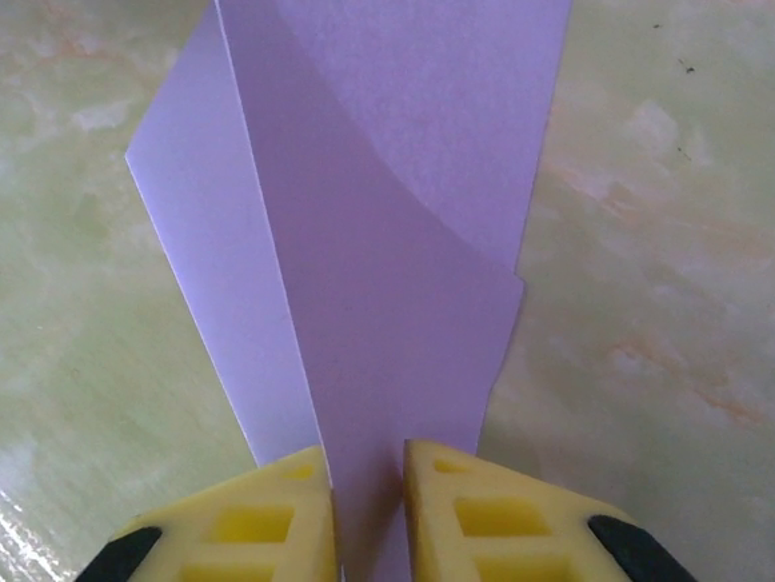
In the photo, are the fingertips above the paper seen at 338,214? no
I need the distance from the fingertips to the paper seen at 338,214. 4.8 centimetres
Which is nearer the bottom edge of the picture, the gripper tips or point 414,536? point 414,536
